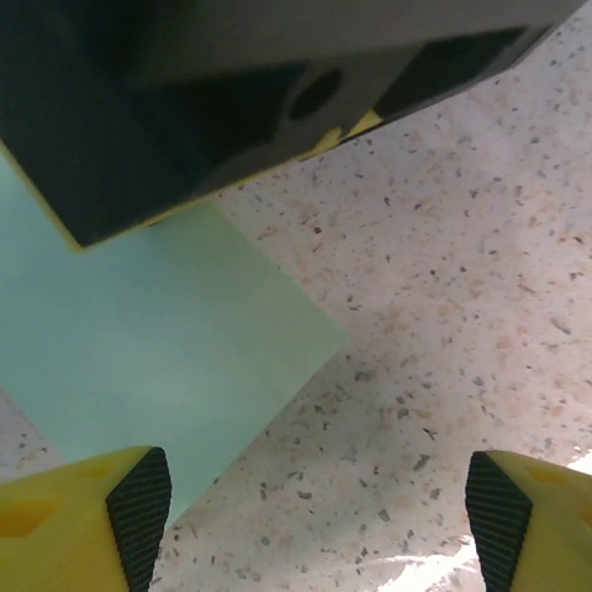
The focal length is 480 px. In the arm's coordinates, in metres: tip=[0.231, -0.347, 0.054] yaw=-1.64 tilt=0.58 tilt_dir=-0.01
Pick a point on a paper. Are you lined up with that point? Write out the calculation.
Paper: pixel (167, 338)
Spot straight below the gripper: (324, 432)
Error right in the image ≈ -0.047 m
Error up in the image ≈ 0.027 m
Image right, in the arm's axes = (cos(yaw), sin(yaw)) = (cos(-1.64), sin(-1.64)) = (-0.069, -0.998)
Image up, in the arm's axes = (-sin(yaw), cos(yaw)) = (0.998, -0.069)
Move = error right × image right + error up × image up = -0.047 × (-0.069, -0.998) + 0.027 × (0.998, -0.069) = (0.030, 0.045) m
Goal = tip + move = (0.231, -0.347) + (0.030, 0.045) = (0.261, -0.302) m
Length of the move = √(0.030² + 0.045²) = 0.054 m
Lined up (within 0.02 m)? 0.054 ≥ 0.02, so no
